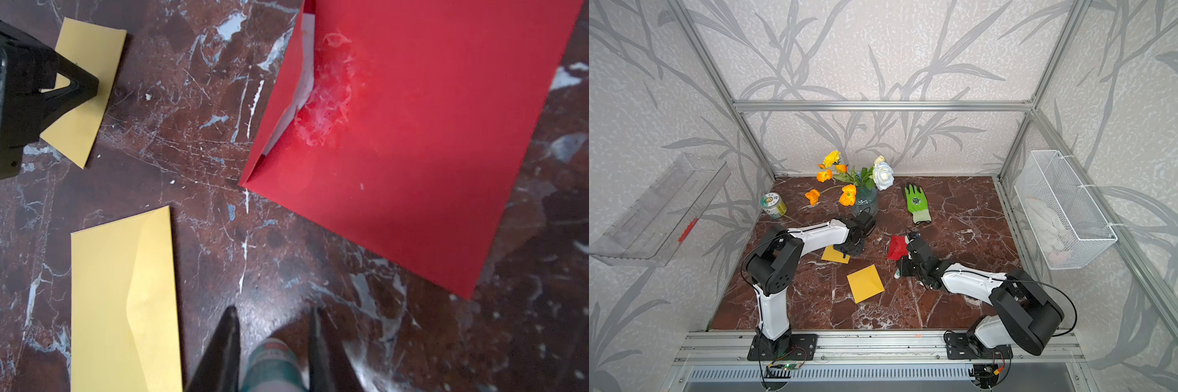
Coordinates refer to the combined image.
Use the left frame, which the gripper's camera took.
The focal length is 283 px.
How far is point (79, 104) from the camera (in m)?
0.224
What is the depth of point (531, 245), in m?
0.099
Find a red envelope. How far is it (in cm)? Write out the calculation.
Location: (423, 131)
Edge pixels: (285, 55), (527, 148)
Size in the image = √((527 − 285)² + (148 − 55)²) = 259 px
Actual size ≈ 10.9 cm
Distance = focal length × actual size ÷ size in the image = 283 × 10.9 ÷ 259 = 11.9 cm
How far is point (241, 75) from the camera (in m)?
0.169
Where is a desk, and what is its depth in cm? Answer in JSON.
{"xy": [205, 122], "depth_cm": 17.7}
